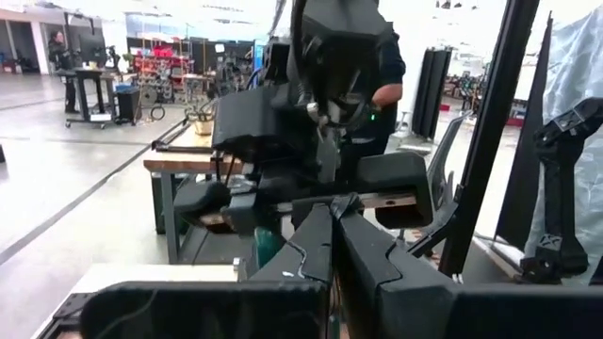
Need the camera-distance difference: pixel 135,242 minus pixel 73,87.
-2976 mm

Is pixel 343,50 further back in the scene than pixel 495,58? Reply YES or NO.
NO

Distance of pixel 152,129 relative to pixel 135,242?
3618 mm

